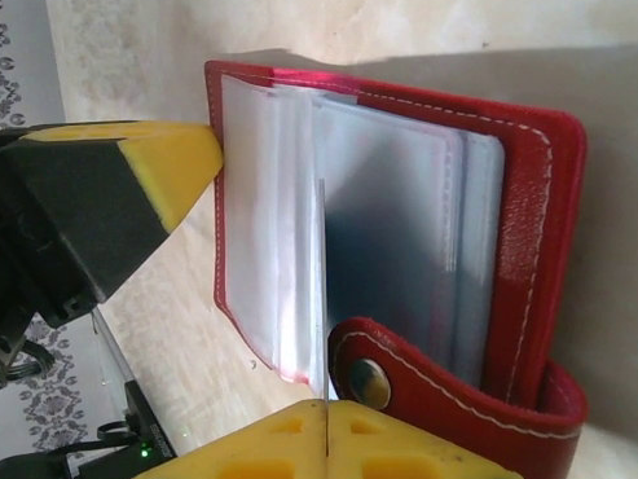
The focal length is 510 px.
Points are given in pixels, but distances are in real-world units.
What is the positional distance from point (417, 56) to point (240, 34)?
0.086 m

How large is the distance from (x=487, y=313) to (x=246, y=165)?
4.02 inches

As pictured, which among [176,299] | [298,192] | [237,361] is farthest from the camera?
[176,299]

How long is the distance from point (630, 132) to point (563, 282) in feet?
0.083

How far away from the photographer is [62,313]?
0.594ft

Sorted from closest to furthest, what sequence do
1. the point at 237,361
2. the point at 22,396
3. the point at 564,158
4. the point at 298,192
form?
the point at 564,158 < the point at 298,192 < the point at 237,361 < the point at 22,396

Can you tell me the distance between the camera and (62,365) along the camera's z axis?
68.8 cm

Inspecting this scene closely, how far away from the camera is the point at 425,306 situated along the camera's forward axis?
0.102m

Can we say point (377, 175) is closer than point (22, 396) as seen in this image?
Yes

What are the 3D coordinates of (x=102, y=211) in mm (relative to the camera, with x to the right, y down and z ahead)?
(-71, -9, 168)

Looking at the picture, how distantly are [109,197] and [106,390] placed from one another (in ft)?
1.996

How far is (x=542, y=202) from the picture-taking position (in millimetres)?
81

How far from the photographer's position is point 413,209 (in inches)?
3.98

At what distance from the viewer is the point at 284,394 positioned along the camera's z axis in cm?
20.4

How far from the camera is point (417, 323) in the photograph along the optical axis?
105mm

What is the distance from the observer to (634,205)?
0.252ft

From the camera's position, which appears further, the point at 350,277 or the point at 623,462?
the point at 350,277

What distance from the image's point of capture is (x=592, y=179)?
0.269 feet

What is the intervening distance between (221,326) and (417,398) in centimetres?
17.8

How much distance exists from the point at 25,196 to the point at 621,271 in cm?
16.6

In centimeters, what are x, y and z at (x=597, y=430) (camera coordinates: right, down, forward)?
(5.0, 3.4, 9.0)

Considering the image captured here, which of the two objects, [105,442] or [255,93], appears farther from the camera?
[105,442]

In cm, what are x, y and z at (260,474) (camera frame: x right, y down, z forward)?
(-0.8, 3.3, 7.1)
